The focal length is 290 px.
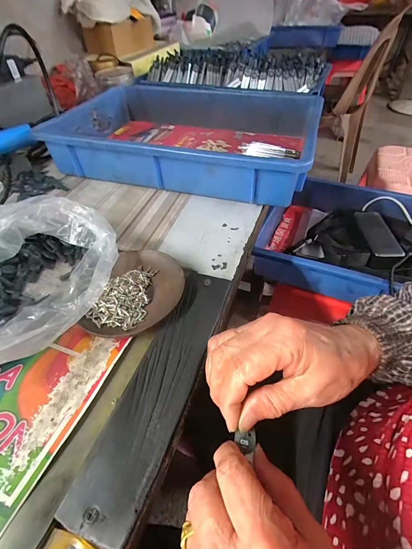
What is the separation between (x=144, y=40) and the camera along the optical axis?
32.29 inches

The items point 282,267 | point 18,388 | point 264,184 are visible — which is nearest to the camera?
point 18,388

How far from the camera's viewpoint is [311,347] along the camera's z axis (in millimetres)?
189

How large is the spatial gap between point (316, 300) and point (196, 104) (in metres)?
0.476

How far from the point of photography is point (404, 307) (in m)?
0.250

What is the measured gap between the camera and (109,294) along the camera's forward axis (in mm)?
297

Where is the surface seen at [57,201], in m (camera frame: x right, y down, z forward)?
(-0.176, -0.086, 0.343)

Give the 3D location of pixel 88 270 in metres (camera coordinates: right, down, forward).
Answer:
(-0.130, -0.004, 0.319)

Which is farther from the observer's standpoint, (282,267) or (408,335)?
(282,267)

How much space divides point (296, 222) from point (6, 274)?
62.8 centimetres

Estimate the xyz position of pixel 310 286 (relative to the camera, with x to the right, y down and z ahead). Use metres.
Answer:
(0.188, 0.022, 0.518)

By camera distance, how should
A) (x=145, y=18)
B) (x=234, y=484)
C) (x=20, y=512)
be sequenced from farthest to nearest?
(x=145, y=18) > (x=20, y=512) > (x=234, y=484)

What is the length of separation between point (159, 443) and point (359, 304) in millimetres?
217

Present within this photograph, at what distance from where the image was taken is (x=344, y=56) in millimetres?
1701

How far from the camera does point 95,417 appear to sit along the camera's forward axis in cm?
22.8

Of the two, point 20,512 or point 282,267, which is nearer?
point 20,512

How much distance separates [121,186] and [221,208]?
17.8 centimetres

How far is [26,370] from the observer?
25.9 cm

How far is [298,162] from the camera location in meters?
0.361

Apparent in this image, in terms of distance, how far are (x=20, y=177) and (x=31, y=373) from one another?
0.384 meters

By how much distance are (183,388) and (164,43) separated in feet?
3.585

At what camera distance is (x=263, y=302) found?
3.451ft
